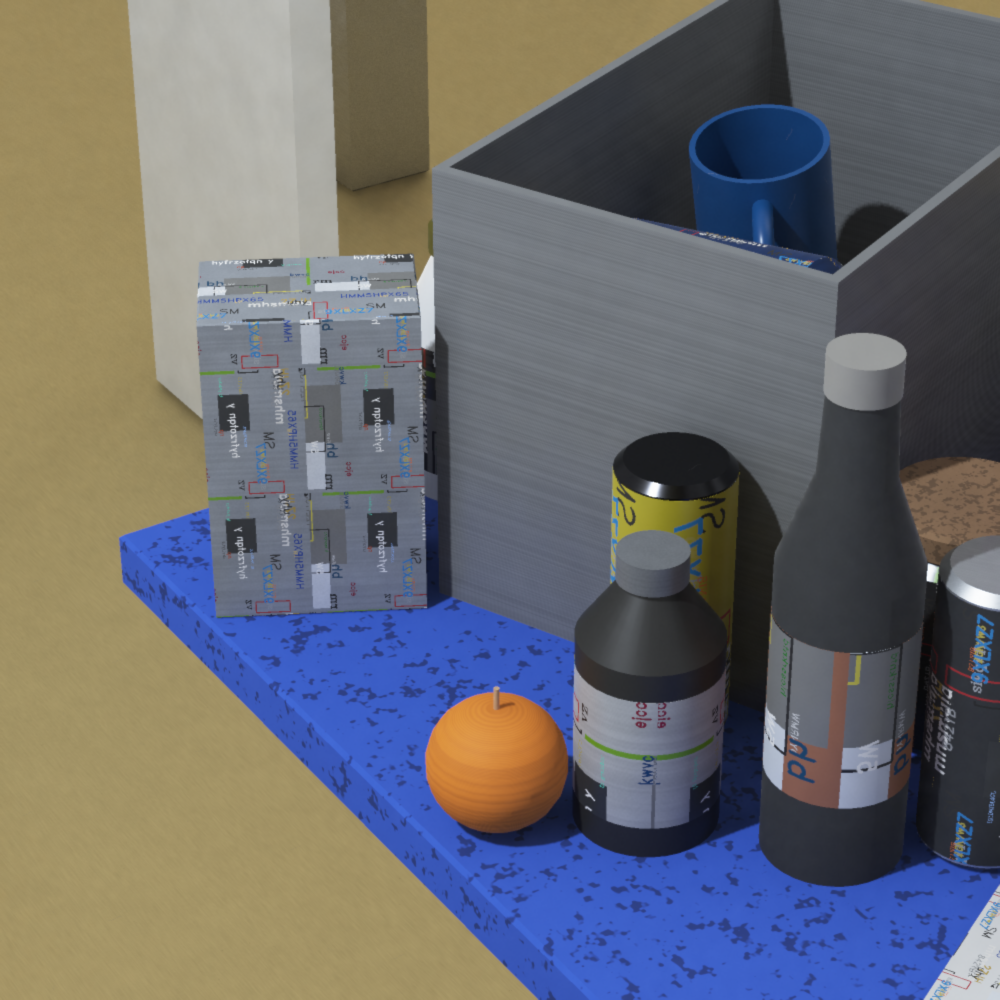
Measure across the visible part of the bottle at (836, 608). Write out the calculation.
Physical size ≈ 5.9 cm
Edges: (772, 604), (923, 615)
Size in the image = √((923 - 772)² + (615 - 604)²) = 151 px
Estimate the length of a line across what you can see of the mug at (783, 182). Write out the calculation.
Physical size ≈ 6.6 cm
Edges: (693, 188), (832, 180)
Size in the image = √((832 - 693)² + (188 - 180)²) = 139 px
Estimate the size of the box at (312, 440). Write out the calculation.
Physical size ≈ 16.7 cm
Edges: (306, 257), (319, 612)
Size in the image = √((319 - 306)² + (612 - 257)²) = 355 px
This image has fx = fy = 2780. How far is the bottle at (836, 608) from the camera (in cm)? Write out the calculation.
Distance = focal length · physical size / size in the image = 2780 · 5.9 / 151 = 108.6 cm
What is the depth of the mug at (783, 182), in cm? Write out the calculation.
Distance = focal length · physical size / size in the image = 2780 · 6.6 / 139 = 132.0 cm
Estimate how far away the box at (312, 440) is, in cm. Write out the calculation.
Distance = focal length · physical size / size in the image = 2780 · 16.7 / 355 = 130.8 cm
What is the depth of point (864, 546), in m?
1.058
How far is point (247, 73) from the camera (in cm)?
300.2
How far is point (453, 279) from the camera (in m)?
1.232
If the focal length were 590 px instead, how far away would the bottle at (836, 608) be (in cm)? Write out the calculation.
Distance = focal length · physical size / size in the image = 590 · 5.9 / 151 = 23.1 cm
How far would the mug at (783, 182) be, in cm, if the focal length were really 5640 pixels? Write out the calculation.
Distance = focal length · physical size / size in the image = 5640 · 6.6 / 139 = 267.8 cm
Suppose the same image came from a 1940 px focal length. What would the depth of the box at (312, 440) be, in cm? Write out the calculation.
Distance = focal length · physical size / size in the image = 1940 · 16.7 / 355 = 91.3 cm
